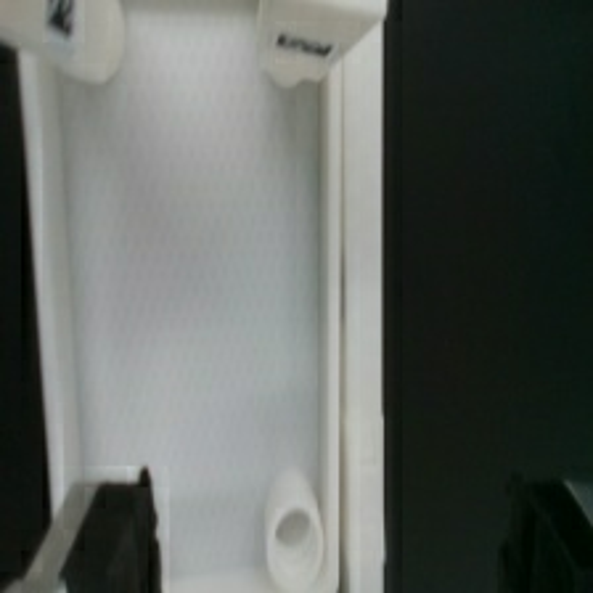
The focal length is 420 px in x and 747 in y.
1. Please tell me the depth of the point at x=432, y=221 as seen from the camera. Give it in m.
~0.259 m
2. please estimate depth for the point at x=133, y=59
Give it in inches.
~8.8 in
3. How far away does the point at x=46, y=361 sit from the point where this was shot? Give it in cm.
~21.3 cm
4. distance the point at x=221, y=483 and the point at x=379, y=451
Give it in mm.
~96 mm
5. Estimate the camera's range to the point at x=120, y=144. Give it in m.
~0.228 m
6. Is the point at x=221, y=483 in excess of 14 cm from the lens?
yes
